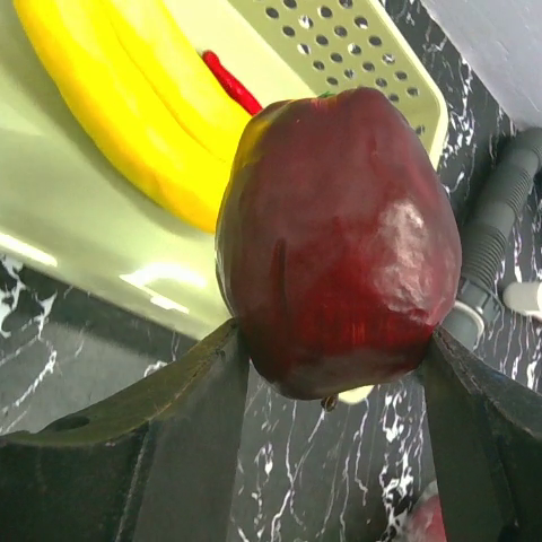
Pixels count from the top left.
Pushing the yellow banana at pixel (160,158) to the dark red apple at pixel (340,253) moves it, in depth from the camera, closer
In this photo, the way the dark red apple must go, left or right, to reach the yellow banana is left.
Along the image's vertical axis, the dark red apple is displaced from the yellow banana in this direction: down.
